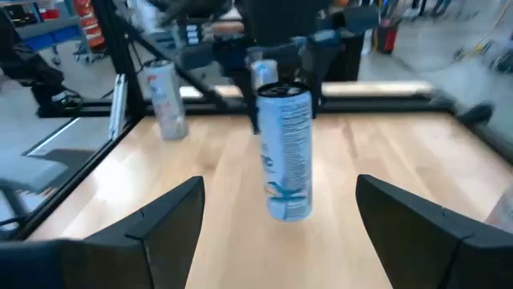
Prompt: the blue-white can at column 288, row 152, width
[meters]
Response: 0.051

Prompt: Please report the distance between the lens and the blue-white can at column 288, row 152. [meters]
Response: 0.257

